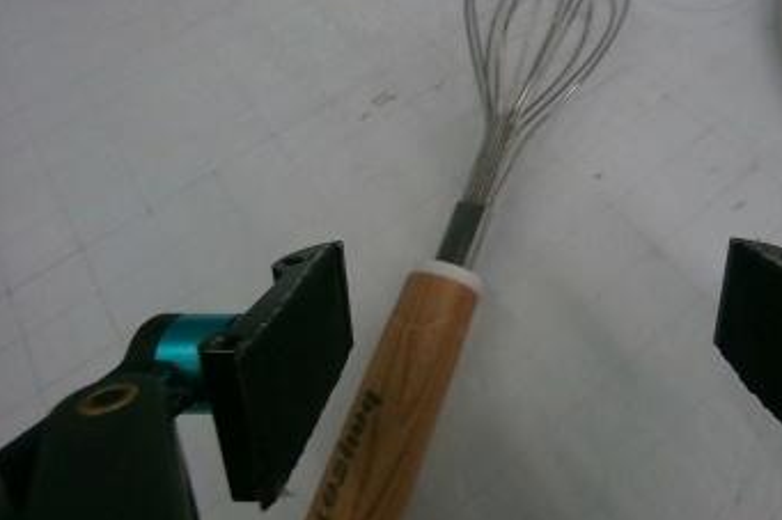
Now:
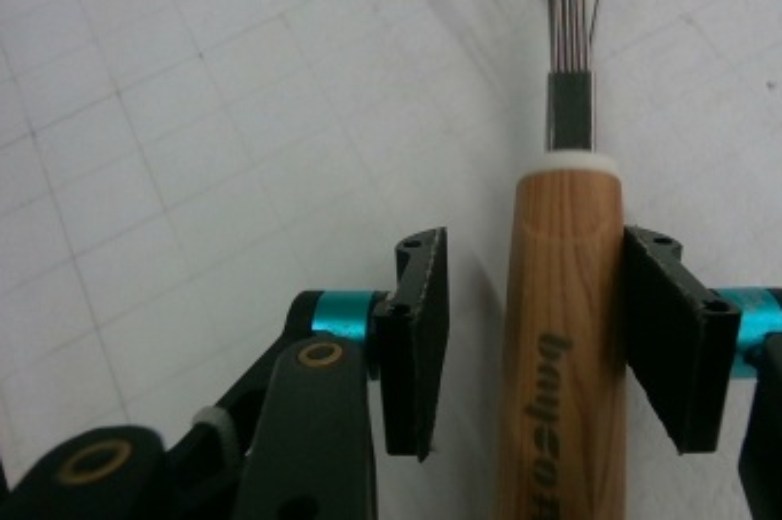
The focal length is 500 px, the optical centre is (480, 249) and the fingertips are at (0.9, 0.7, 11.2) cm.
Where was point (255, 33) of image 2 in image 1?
[194, 188]
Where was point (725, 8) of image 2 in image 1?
[558, 123]
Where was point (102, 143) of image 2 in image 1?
[67, 291]
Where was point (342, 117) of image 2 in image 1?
[265, 245]
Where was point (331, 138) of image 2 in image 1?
[257, 262]
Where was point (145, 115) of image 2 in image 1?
[104, 264]
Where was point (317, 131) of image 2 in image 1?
[245, 259]
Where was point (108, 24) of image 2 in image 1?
[75, 195]
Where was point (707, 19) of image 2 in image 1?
[544, 133]
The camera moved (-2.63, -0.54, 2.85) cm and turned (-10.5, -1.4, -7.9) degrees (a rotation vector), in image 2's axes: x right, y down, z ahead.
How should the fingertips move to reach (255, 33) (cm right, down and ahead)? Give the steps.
Same point in image 1: (194, 188)
Lens distortion: small
Corrected for the turn = (194, 188) rotated by (10.5, 1.4, 7.9) degrees = (215, 53)
Shift in x = 215 - 255 = -40 px
Pixels from centre = 215 - 480 = -265 px
Depth = (focal length * move right - pixels from centre * move ahead) / shift = (500 * (-2.63) - (-265) * 2.85) / (-40) = (-1315 - (-755.25)) / (-40) = -559.75 / (-40) = 14.0 cm
Right of the camera = (x - centre x) * depth / focal length = (255 - 480) * 14.0 / 500 = -6.3 cm
Down from the camera = (y - centre y) * depth / focal length = (33 - 249) * 14.0 / 500 = -6.0 cm
Offset = (right, down, depth) - fingertips = (-6.3, -6.0, 14.0) - (0.9, 0.7, 11.2) = (-7.2, -6.7, 2.8) cm
If I closed now, would that point be between the fingertips? no
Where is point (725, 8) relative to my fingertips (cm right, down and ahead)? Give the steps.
Same point in image 1: (558, 123)
Lens distortion: small
Corrected for the turn = (558, 123) rotated by (10.5, 1.4, 7.9) degrees = (600, 33)
Shift in x = 600 - 725 = -125 px
Pixels from centre = 600 - 480 = 120 px
Depth = (focal length * move right - pixels from centre * move ahead) / shift = (500 * (-2.63) - 120 * 2.85) / (-125) = (-1315 - 342) / (-125) = -1657 / (-125) = 13.3 cm
Right of the camera = (x - centre x) * depth / focal length = (725 - 480) * 13.3 / 500 = 6.5 cm
Down from the camera = (y - centre y) * depth / focal length = (8 - 249) * 13.3 / 500 = -6.4 cm
Offset = (right, down, depth) - fingertips = (6.5, -6.4, 13.3) - (0.9, 0.7, 11.2) = (5.6, -7.1, 2.1) cm
If I closed now, would that point be between the fingertips? no
